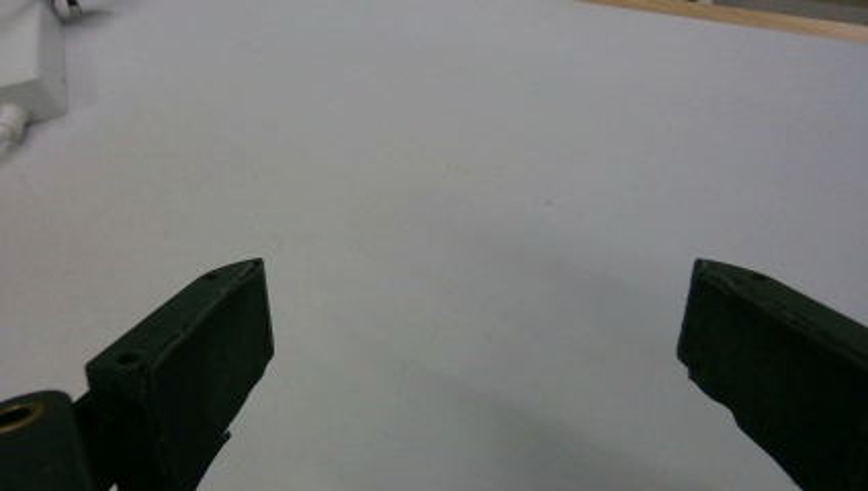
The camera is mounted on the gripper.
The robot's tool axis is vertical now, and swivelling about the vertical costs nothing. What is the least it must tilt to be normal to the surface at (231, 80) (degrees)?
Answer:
0
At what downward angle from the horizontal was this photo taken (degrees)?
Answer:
49
